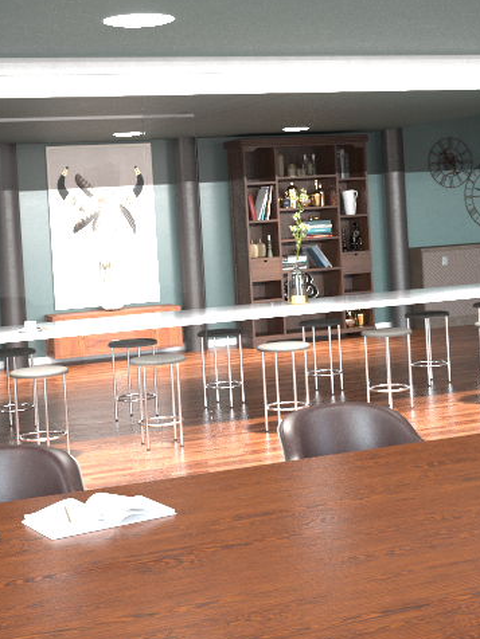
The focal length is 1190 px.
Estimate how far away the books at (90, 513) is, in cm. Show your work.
Edges: (27, 526), (156, 501)
Real size: about 28.5 cm
Size in pixels = sqrt((156 - 27)^2 + (526 - 501)^2) = 131 px
Distance from the camera = focal length * real size / size in pixels = 1190 * 28.5 / 131 = 258.9 cm
